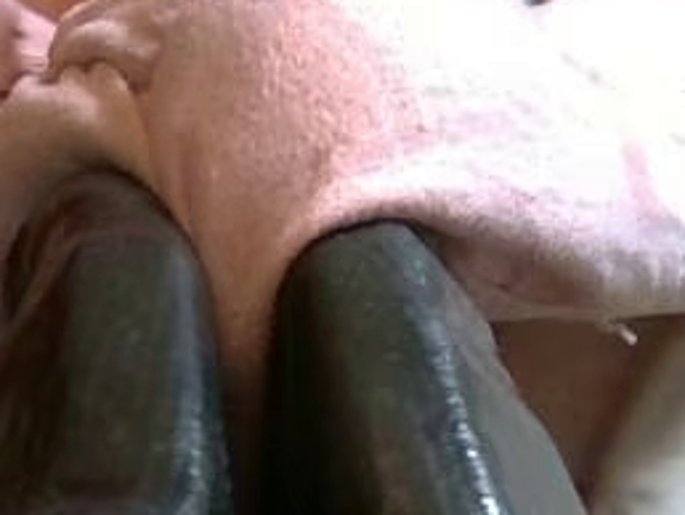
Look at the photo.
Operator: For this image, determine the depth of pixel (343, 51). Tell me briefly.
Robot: Maybe 3.3in.
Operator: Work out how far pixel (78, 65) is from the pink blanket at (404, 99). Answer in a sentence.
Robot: It's about 1.3in.
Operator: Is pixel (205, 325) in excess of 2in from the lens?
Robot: Yes
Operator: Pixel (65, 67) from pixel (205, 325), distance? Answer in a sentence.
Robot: The distance is about 1.8in.
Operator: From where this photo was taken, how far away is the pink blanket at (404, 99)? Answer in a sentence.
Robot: Its depth is about 3.2in.
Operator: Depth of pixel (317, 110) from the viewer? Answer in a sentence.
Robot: It's 3.1in away.
